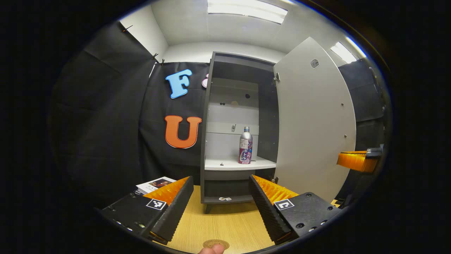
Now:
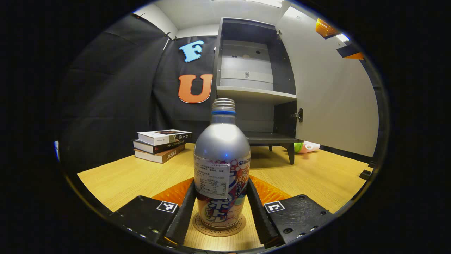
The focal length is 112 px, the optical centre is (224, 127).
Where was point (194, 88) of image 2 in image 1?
[180, 131]
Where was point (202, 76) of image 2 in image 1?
[188, 119]
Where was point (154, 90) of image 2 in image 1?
[140, 130]
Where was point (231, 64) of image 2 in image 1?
[218, 115]
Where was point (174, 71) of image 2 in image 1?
[160, 108]
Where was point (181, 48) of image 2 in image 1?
[167, 78]
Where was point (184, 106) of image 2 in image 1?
[171, 150]
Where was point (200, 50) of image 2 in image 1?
[187, 83]
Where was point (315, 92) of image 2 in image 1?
[295, 168]
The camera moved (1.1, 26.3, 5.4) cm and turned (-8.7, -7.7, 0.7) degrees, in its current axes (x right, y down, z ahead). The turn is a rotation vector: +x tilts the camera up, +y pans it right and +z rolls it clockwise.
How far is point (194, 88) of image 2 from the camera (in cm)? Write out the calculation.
In image 1: (180, 131)
Lens distortion: too large to triangulate
Estimated depth ≈ 81.2 cm
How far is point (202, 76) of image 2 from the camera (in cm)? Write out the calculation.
In image 1: (188, 119)
Lens distortion: too large to triangulate
Estimated depth ≈ 81.4 cm
